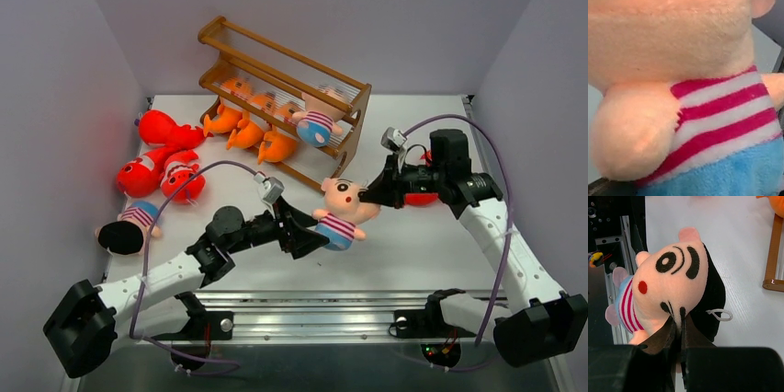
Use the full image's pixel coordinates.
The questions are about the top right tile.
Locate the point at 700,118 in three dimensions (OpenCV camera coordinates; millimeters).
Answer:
(5, 7, 143)

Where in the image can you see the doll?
(670, 35)

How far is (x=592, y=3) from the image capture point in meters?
0.133

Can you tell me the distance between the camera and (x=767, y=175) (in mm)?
152

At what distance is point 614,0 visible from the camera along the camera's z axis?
13.1 cm

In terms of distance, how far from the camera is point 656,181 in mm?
144

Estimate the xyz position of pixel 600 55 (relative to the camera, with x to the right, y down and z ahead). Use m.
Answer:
(-0.028, -0.014, 0.141)

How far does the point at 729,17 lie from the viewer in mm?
139

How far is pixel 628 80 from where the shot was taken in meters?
0.144

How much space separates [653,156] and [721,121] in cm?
3.1

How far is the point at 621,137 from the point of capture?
0.127m

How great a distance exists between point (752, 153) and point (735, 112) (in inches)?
0.68

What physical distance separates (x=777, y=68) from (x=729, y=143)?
1.712 feet

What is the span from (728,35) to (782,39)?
0.628 m

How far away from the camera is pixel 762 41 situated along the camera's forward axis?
0.674 m
